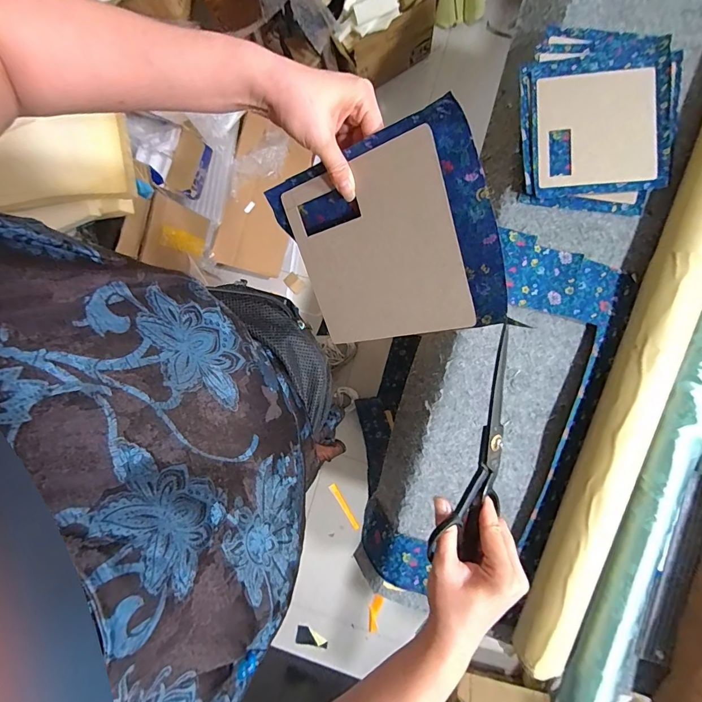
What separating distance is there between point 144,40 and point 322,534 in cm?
150.8

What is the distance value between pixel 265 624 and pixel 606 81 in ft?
2.825

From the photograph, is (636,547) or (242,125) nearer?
(636,547)

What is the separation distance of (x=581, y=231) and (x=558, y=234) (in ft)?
0.126

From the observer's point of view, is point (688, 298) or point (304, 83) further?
point (688, 298)

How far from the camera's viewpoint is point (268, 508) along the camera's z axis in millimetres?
276

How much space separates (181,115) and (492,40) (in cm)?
117.3

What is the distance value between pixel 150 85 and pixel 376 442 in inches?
40.87

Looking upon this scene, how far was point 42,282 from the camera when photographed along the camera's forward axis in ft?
0.609

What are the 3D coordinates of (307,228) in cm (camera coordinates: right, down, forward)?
(-4.9, -13.8, 43.3)

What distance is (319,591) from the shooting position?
1.494m

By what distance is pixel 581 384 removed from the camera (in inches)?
25.50

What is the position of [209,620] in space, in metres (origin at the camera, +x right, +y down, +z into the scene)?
(-0.078, 0.149, 0.213)

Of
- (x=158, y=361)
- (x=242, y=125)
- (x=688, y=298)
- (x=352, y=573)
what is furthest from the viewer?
(x=352, y=573)

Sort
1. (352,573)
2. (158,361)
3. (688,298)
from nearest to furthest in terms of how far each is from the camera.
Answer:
1. (158,361)
2. (688,298)
3. (352,573)

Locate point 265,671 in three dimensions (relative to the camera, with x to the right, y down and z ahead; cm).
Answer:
(-32.4, 121.9, 146.6)

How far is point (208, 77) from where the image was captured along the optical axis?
320 mm

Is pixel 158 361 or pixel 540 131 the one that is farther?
pixel 540 131

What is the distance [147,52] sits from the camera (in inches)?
11.92

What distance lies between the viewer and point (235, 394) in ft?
0.893

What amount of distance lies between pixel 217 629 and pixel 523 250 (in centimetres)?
67.0

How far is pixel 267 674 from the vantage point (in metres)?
1.458

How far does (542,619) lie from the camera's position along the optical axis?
60.1 centimetres
